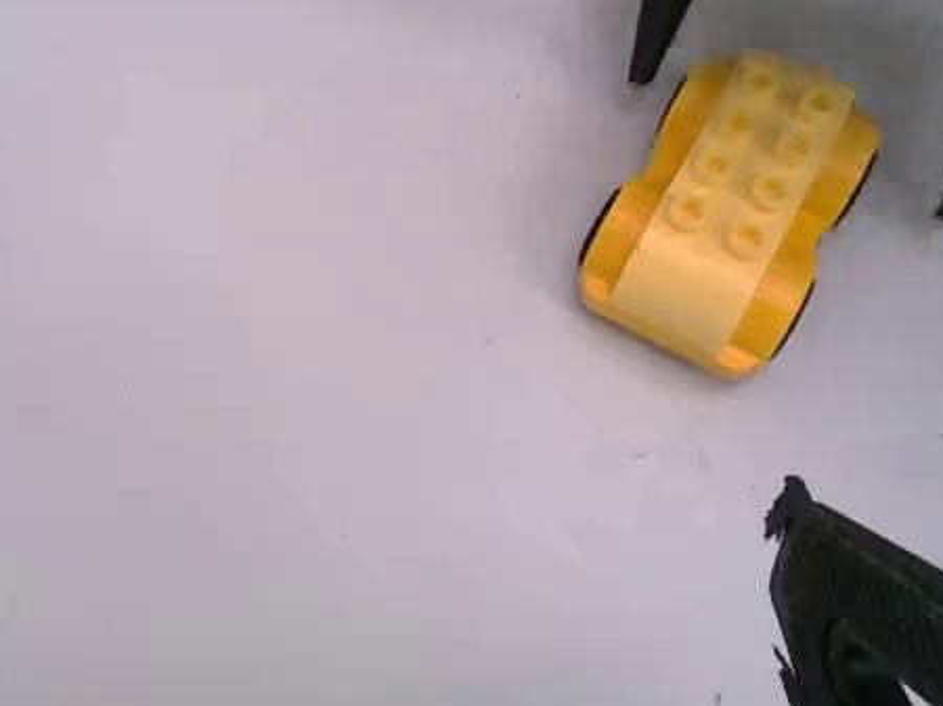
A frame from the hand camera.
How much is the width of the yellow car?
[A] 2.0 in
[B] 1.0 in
A
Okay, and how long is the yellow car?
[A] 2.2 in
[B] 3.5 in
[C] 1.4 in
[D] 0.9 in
B
